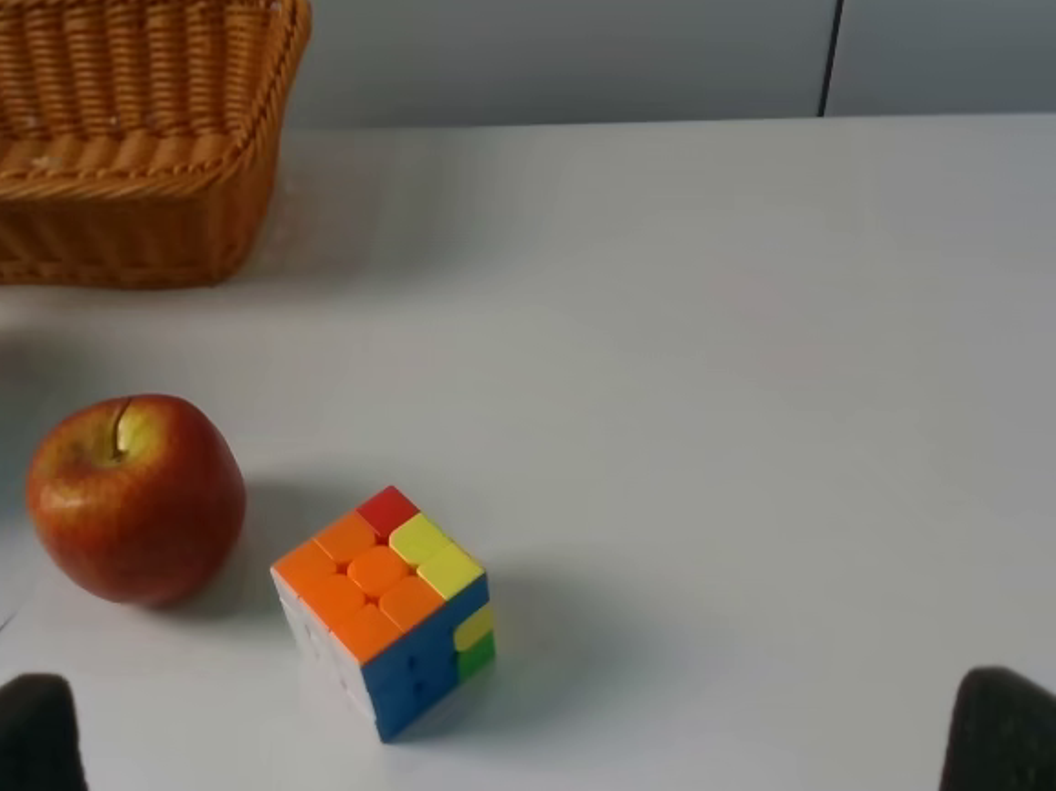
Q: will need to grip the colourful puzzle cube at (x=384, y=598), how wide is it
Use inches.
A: My estimate is 2.5 inches.
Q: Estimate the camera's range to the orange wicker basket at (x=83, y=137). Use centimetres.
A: Maybe 66.9 centimetres.
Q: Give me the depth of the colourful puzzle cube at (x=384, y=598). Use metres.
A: Estimated at 0.371 metres.
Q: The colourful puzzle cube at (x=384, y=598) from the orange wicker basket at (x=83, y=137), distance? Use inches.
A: It comes to 16.9 inches.
